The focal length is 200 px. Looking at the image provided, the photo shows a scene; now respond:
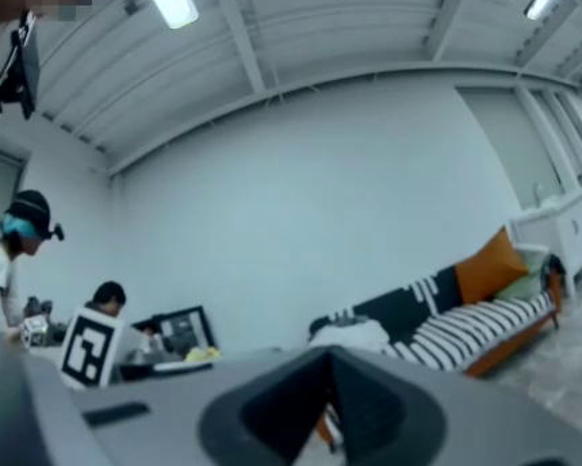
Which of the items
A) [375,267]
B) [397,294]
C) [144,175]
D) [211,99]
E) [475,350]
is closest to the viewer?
[475,350]

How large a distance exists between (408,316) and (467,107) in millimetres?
2315

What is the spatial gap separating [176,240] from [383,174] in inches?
74.27

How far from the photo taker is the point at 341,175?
5.291 ft

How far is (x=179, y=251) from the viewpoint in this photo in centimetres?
174.0

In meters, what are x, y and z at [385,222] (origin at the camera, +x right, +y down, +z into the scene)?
(0.731, -0.087, 1.480)

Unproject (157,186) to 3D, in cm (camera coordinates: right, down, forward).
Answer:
(-135.3, -47.6, 192.6)

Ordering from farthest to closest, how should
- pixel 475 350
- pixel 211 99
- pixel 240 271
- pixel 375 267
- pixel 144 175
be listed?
pixel 144 175
pixel 211 99
pixel 240 271
pixel 375 267
pixel 475 350

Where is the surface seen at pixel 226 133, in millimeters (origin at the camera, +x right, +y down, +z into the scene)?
(-641, -961, 1895)

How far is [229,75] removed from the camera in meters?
1.606

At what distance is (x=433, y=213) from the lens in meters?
1.420

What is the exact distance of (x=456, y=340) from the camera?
0.728 meters

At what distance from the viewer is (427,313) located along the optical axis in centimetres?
116.5

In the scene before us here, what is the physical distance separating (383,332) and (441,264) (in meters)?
0.752

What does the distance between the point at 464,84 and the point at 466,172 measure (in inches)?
56.19

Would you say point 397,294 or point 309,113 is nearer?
point 397,294

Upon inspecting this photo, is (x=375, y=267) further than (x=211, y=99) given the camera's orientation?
No

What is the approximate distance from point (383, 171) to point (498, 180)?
1248 mm

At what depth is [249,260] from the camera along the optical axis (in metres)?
1.609

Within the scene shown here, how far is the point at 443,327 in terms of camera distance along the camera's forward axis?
919 mm

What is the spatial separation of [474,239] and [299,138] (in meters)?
1.776

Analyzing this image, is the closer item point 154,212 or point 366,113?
point 366,113

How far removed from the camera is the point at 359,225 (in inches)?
59.51
